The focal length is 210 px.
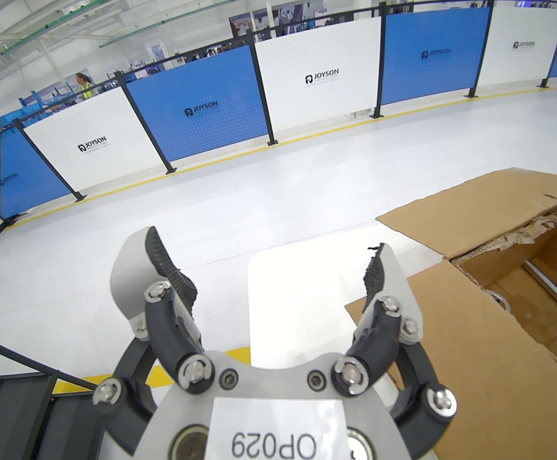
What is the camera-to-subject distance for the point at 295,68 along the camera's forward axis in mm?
2259

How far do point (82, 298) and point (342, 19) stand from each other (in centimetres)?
353.9

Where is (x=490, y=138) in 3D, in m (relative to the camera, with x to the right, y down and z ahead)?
(2.182, -0.943, 1.874)

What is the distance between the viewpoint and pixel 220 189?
6.927 ft

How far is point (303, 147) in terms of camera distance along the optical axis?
8.063 feet

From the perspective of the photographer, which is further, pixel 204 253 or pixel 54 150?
pixel 54 150

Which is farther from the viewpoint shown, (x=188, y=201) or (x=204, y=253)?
(x=188, y=201)

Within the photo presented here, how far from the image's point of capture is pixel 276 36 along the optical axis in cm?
211.7

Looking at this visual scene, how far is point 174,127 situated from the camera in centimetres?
248.8

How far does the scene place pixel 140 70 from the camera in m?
2.23

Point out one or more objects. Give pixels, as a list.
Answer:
- box [457,347]

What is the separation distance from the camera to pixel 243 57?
2140mm

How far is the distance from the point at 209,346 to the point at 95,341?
0.71 meters

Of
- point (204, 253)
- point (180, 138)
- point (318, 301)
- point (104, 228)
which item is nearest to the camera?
point (318, 301)

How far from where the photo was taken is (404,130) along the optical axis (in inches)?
89.83

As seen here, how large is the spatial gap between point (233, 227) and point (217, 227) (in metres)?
0.15

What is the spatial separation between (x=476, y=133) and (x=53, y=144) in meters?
4.75

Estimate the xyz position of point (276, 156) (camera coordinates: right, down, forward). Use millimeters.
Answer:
(78, -910, 2438)
